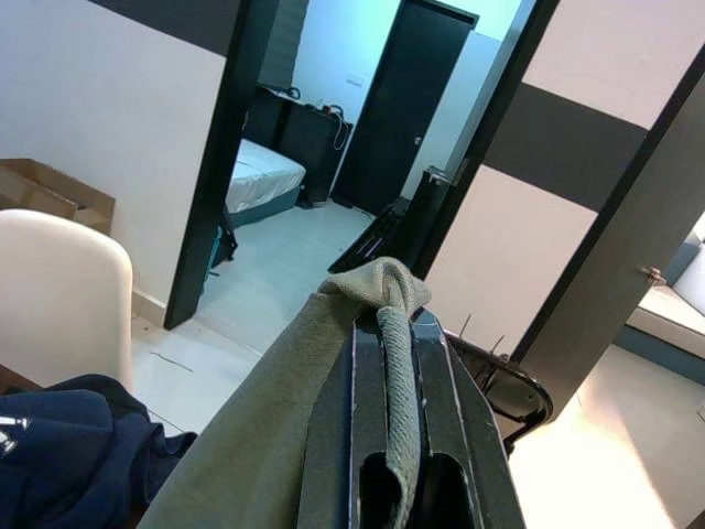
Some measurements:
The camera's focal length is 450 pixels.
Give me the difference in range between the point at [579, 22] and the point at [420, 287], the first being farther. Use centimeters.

Looks like 93.7 cm.

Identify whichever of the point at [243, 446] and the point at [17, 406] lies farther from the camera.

The point at [17, 406] is the farther one.

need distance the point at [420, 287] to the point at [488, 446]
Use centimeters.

It's about 5.3 cm.

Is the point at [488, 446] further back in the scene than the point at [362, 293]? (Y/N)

N

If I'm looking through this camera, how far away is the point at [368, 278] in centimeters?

Approximately 10.7 cm.

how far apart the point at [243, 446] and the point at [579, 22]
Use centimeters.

126.2 cm

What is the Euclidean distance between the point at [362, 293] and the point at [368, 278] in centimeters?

Somewhere around 0.5 cm.

